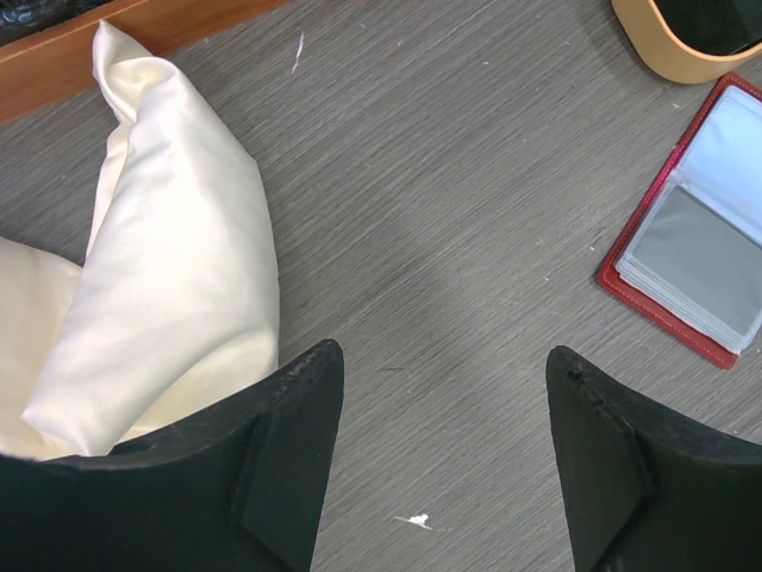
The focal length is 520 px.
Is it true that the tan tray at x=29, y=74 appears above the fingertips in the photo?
Yes

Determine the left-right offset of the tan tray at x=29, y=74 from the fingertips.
Left: 21.9 cm

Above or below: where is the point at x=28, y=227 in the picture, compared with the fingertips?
Above

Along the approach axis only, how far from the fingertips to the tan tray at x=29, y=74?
About 17.6 cm

